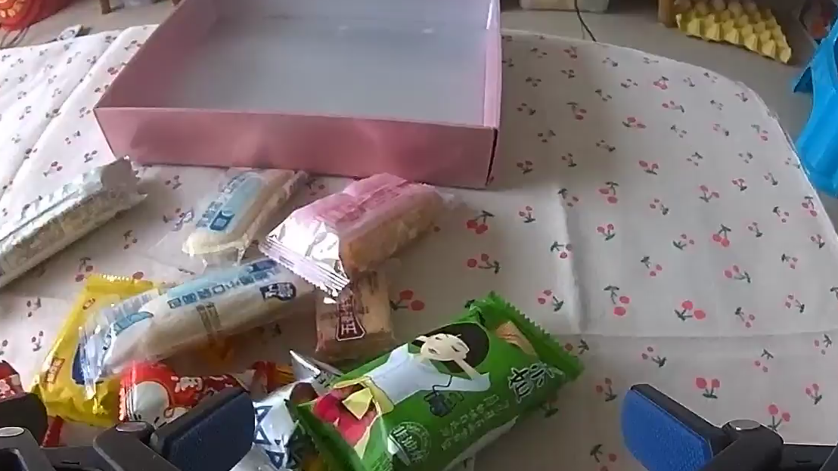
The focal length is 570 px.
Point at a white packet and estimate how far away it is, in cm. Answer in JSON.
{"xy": [246, 206], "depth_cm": 27.3}
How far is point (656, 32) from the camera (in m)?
1.047
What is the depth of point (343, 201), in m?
0.267
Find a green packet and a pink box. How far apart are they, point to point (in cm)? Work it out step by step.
Green packet: pixel (444, 394), depth ≈ 19.5 cm
Pink box: pixel (322, 73), depth ≈ 39.3 cm
Gap in the image plane ≈ 20.2 cm
Depth gap = 39.3 - 19.5 = 19.8 cm
Straight-line distance = √(gap in the image plane² + depth gap²) = √(20.2² + 19.8²) = 28.3 cm
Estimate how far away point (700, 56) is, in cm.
101.1
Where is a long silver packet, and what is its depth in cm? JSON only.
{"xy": [23, 240], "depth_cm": 26.2}
